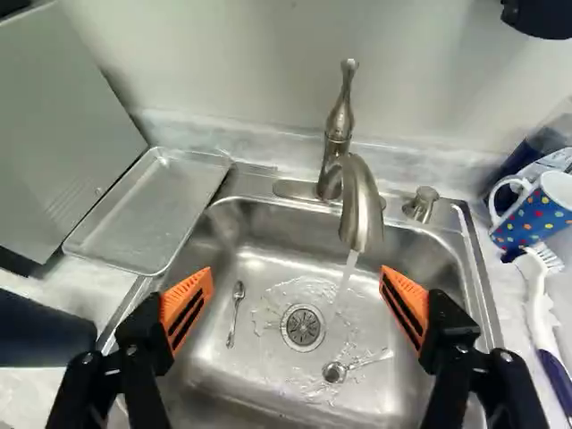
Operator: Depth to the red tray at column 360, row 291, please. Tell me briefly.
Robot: I can't tell, because I don't see any red tray.
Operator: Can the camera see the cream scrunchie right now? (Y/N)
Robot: N
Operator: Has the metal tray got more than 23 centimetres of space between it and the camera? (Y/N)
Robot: Y
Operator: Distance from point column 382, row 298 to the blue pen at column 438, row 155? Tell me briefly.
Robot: I can't find the blue pen in this picture.
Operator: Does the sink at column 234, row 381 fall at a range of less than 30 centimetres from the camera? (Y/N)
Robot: N
